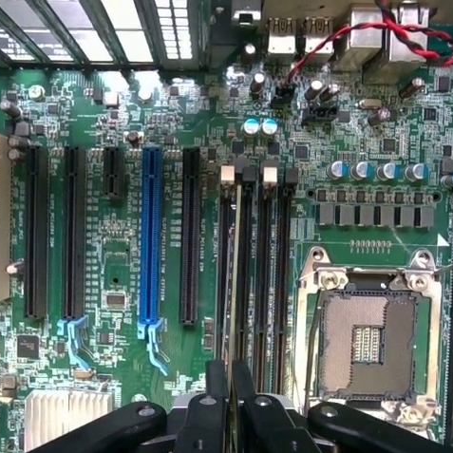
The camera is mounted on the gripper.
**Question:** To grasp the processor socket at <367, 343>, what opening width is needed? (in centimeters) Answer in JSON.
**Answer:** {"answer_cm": 4.9}

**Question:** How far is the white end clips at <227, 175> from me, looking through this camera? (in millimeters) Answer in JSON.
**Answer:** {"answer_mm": 180}

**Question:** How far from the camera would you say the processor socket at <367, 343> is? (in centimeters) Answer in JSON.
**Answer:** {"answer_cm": 19.8}

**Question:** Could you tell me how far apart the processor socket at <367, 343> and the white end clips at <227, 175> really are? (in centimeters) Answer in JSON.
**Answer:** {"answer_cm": 11.7}

